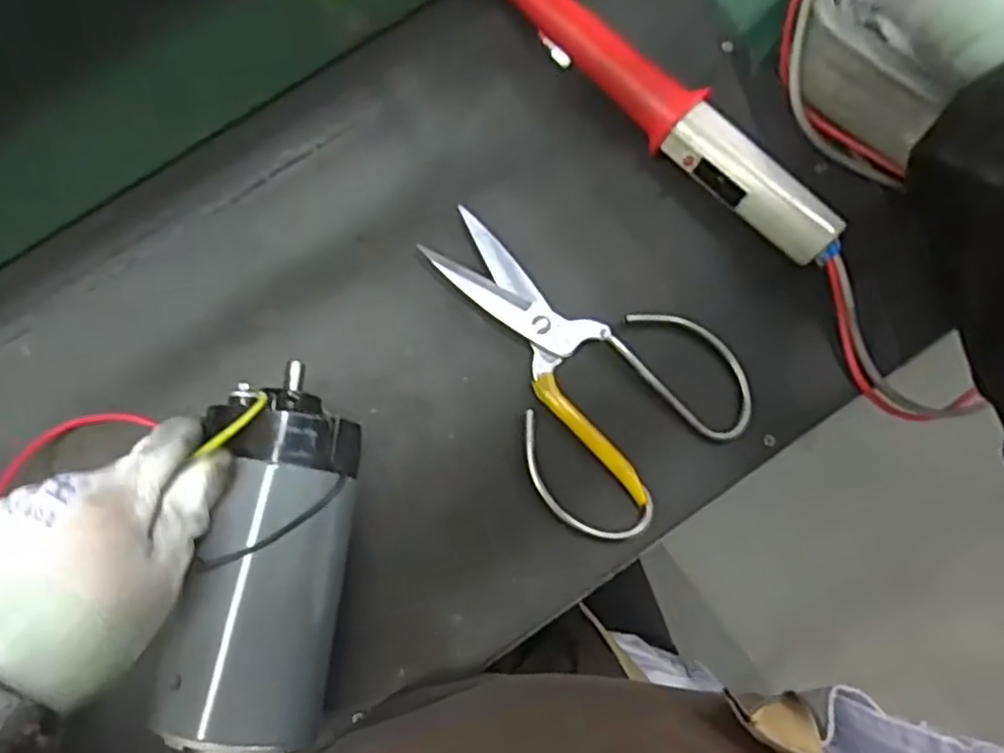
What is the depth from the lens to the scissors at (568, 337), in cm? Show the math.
Edge pixels: (459, 205), (639, 534)
Real size across the line of sight: about 21.1 cm
Apparent size = sqrt((639 - 459)^2 + (534 - 205)^2) = 375 px
Focal length: about 720 px
Depth = focal length * real size / apparent size = 720 * 21.1 / 375 = 40.5 cm
